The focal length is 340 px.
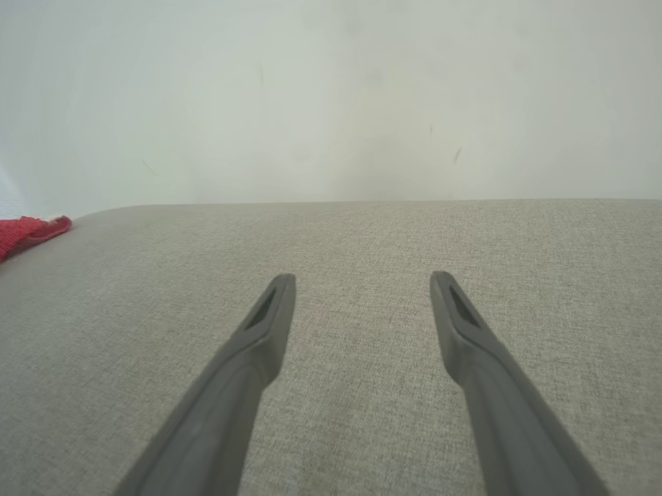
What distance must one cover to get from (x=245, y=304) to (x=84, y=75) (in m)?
0.678

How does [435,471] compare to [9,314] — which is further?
[9,314]

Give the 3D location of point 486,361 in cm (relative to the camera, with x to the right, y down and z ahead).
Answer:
(3.5, 2.6, 7.1)

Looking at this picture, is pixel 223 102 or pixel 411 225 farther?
pixel 223 102

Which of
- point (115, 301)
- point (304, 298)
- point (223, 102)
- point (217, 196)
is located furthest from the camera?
point (217, 196)

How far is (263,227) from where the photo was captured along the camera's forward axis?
322 mm

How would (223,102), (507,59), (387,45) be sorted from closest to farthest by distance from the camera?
(507,59) < (387,45) < (223,102)

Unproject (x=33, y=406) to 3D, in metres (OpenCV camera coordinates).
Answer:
(-0.154, 0.082, 0.182)

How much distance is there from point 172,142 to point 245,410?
2.161 ft

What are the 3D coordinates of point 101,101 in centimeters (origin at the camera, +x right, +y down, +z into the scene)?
(-41.0, -26.2, 67.0)

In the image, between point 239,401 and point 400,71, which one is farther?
point 400,71

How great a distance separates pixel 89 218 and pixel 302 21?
1.297 ft

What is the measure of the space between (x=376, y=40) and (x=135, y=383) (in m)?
0.424

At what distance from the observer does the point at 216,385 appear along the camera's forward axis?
72 millimetres

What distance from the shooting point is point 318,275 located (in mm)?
222

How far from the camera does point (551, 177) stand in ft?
1.283

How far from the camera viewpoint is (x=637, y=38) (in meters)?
0.299

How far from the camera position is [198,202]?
682 mm

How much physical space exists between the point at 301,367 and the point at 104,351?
0.126 meters

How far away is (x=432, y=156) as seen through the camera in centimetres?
44.6

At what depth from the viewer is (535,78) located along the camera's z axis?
14.02 inches

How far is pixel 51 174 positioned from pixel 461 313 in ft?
3.380

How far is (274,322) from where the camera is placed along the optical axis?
9.1 cm
